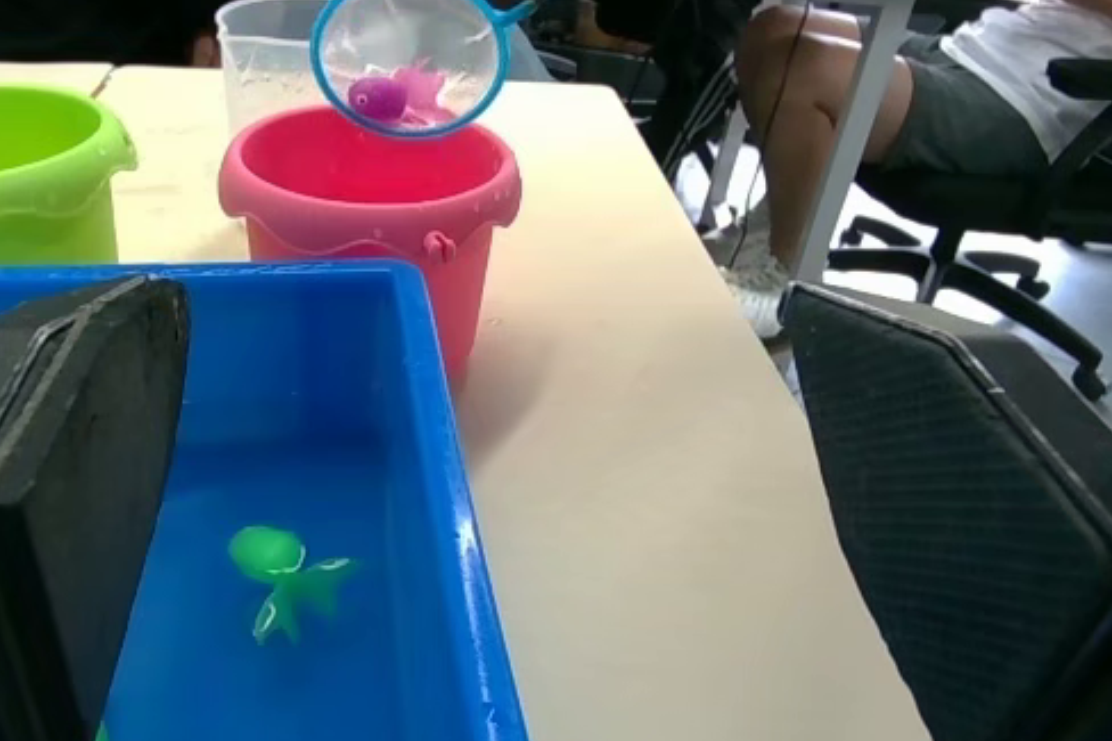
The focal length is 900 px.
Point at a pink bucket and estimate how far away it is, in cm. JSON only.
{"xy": [304, 206], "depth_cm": 29.9}
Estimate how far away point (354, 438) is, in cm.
30.4
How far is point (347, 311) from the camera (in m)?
0.29
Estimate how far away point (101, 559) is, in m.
0.07
